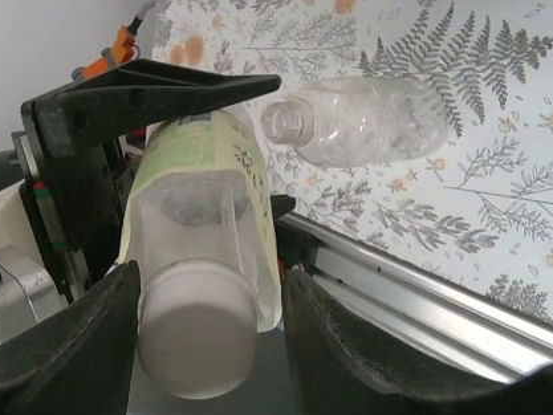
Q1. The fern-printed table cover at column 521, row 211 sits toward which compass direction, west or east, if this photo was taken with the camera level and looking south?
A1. West

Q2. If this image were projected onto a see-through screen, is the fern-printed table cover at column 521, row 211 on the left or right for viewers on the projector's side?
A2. Right

